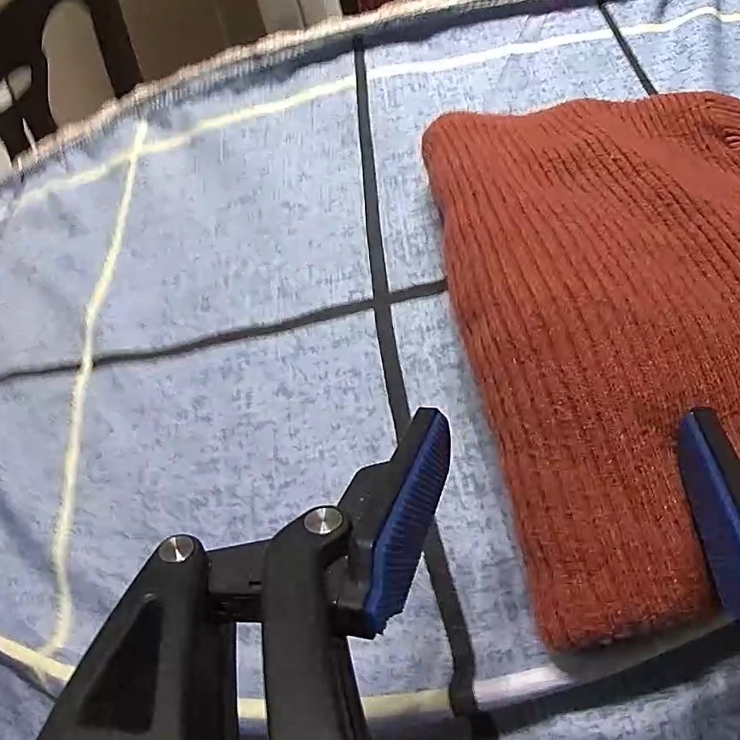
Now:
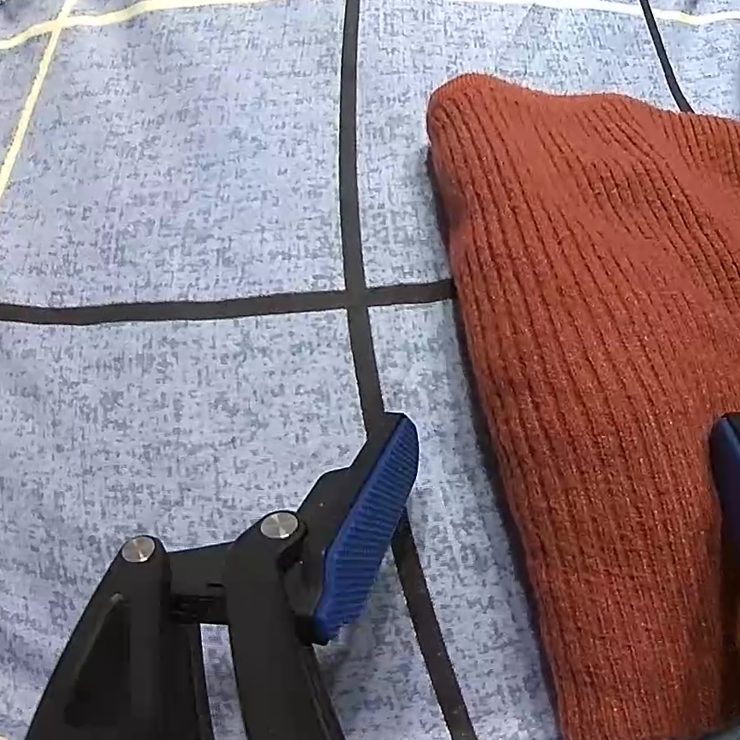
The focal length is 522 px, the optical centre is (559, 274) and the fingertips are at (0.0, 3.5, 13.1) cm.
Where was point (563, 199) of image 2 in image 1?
[527, 191]
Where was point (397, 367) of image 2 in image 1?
[413, 344]
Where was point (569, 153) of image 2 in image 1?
[529, 152]
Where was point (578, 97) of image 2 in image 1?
[543, 111]
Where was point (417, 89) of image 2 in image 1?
[420, 143]
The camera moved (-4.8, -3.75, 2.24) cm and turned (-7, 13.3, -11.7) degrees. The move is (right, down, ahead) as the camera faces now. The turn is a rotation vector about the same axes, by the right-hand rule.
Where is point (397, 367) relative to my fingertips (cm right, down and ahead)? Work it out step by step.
Match in image 1: (413, 344)
Lens distortion: small
With the camera's turn undone = (413, 344) rotated by (7, -13.3, 11.7) degrees = (267, 237)
Disparity in x = 267 - 397 = -130 px
Pixels from centre = 267 - 559 = -292 px
Depth = (focal length * move right - pixels from centre * move ahead) / disparity = (522 * (-4.8) - (-292) * 2.24) / (-130) = (-2505.6 - (-654.08)) / (-130) = -1851.52 / (-130) = 14.2 cm
Right of the camera ~ -4.6 cm
Down from the camera ~ 2.7 cm
From the fingertips = (right, down, depth) - fingertips = (-4.6, 2.7, 14.2) - (0.0, 3.5, 13.1) = (-4.6, -0.8, 1.1) cm
If I closed now, would that point be between the fingertips? maybe
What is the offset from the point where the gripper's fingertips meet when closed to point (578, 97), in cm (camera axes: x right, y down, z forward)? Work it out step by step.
Match in image 1: (543, 111)
Lens distortion: small
With the camera's turn undone = (543, 111) rotated by (7, -13.3, 11.7) degrees = (459, 20)
Disparity in x = 459 - 578 = -119 px
Pixels from centre = 459 - 559 = -100 px
Depth = (focal length * move right - pixels from centre * move ahead) / disparity = (522 * (-4.8) - (-100) * 2.24) / (-119) = (-2505.6 - (-224)) / (-119) = -2281.6 / (-119) = 19.2 cm
Right of the camera ~ 0.7 cm
Down from the camera ~ -6.8 cm
From the fingertips = (right, down, depth) - fingertips = (0.7, -6.8, 19.2) - (0.0, 3.5, 13.1) = (0.7, -10.3, 6.1) cm
If I closed now, would that point be between the fingertips? no
